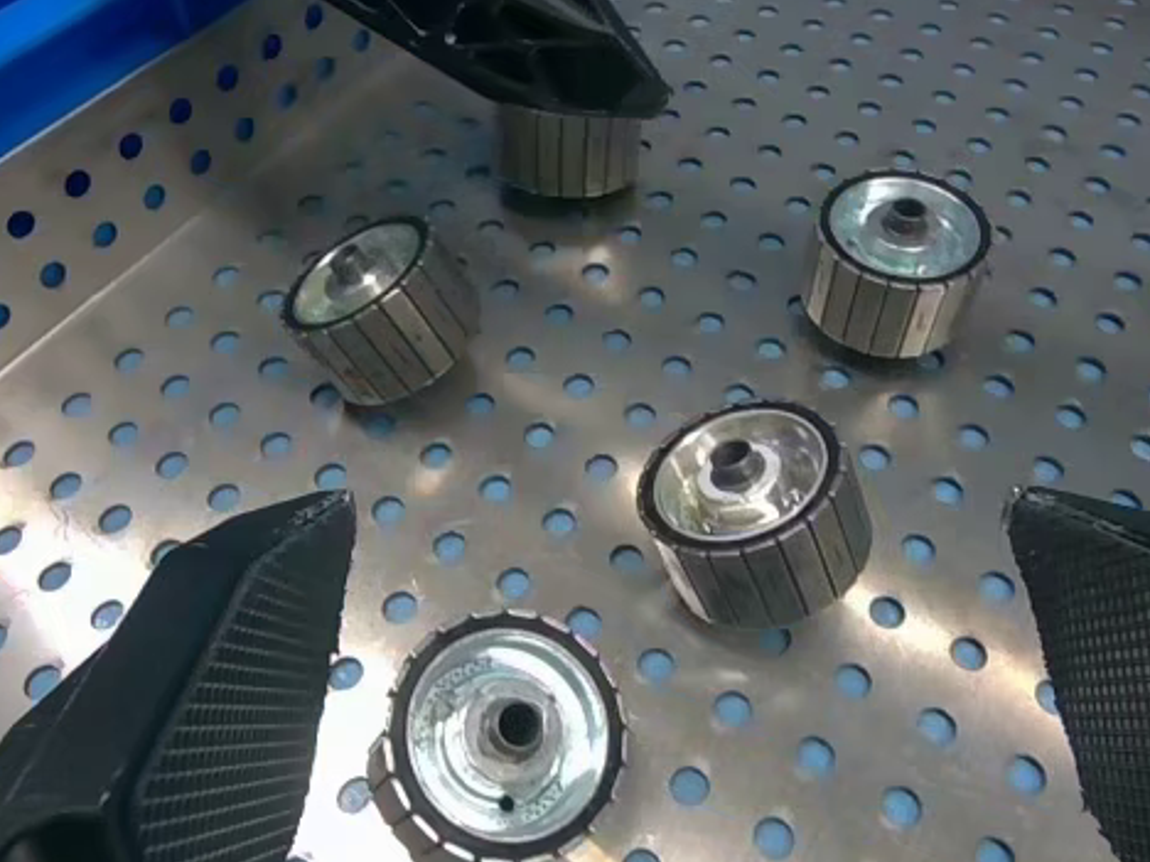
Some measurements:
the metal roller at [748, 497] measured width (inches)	1.4
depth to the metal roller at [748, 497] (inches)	6.7
